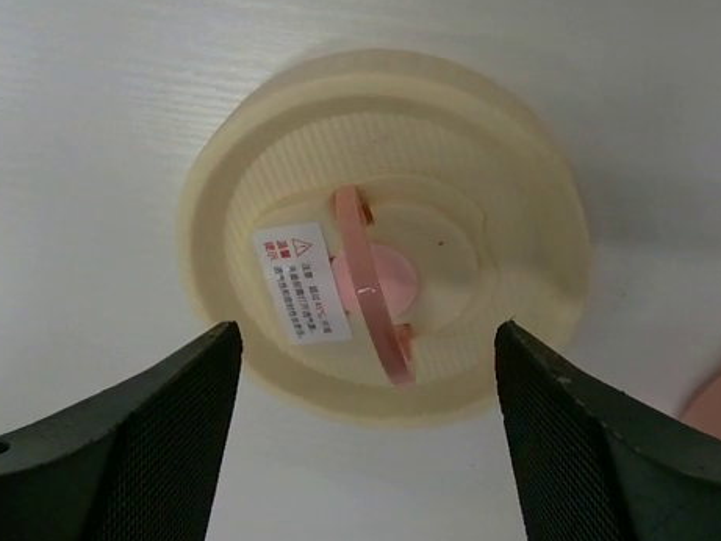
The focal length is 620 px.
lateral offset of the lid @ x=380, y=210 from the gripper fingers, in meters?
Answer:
right 0.004 m
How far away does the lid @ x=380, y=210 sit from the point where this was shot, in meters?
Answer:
~0.161 m
